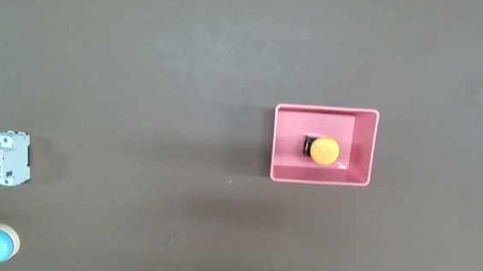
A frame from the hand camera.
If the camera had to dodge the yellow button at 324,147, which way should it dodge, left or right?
left

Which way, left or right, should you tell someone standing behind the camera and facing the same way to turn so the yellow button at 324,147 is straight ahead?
right

